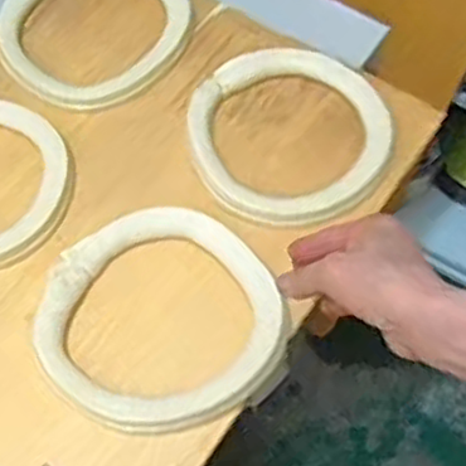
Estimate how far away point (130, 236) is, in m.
0.632
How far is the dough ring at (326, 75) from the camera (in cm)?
70.4
